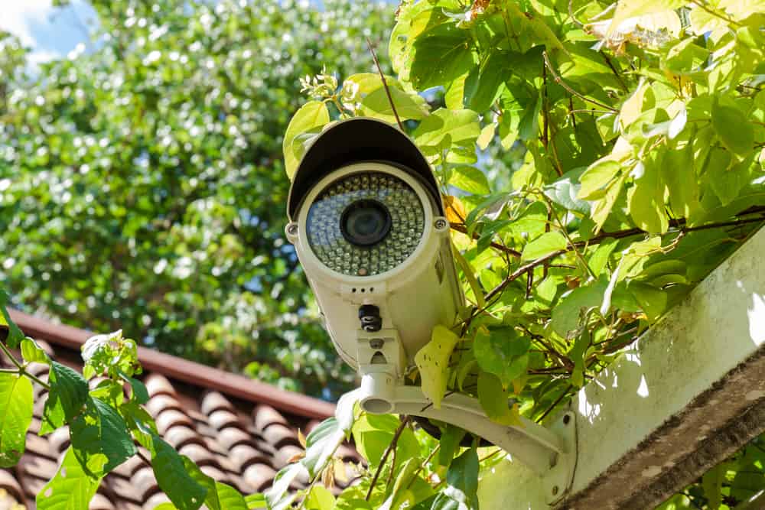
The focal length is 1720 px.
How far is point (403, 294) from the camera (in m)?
1.161
